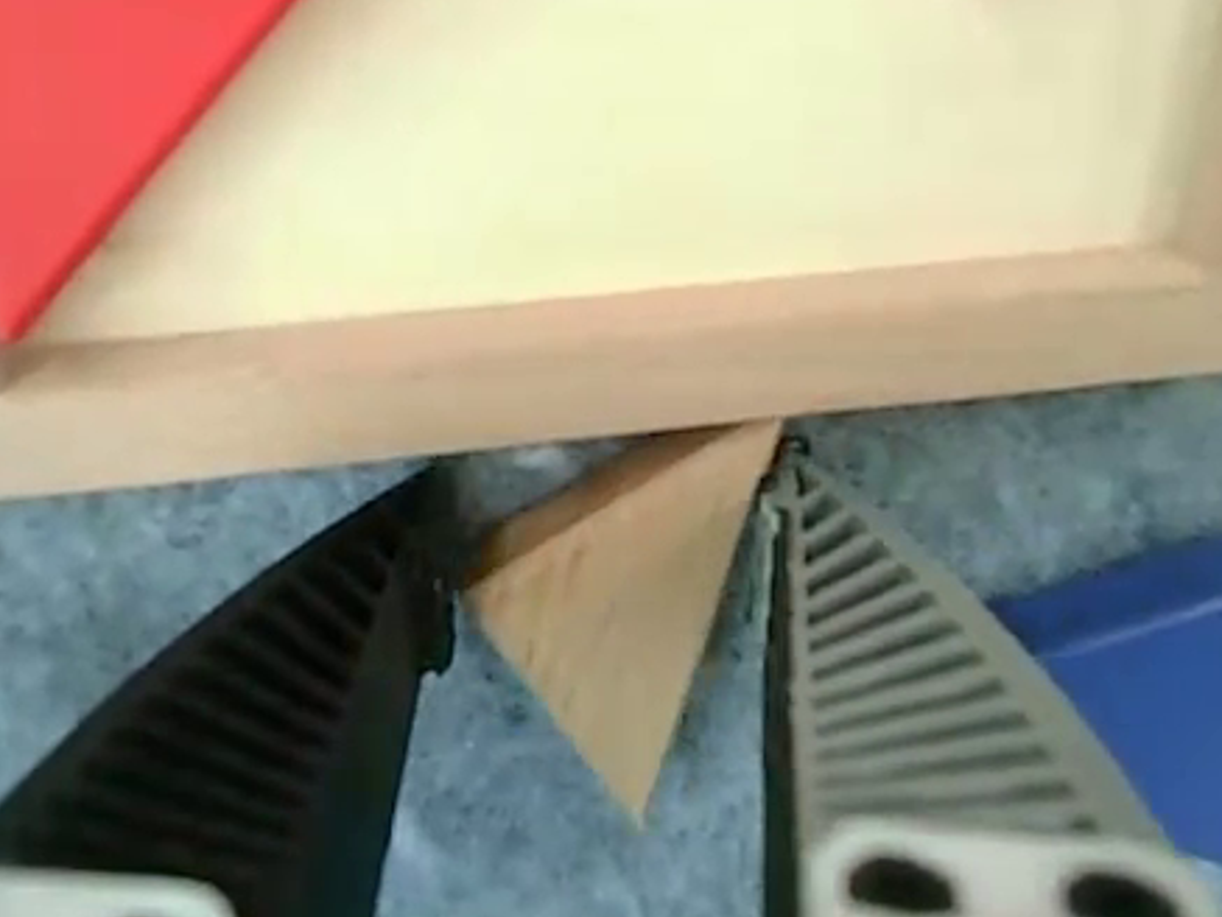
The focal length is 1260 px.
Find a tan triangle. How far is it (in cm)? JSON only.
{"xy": [608, 619], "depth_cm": 11.8}
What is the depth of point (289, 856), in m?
0.083
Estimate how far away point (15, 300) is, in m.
0.095
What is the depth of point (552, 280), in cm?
10.6
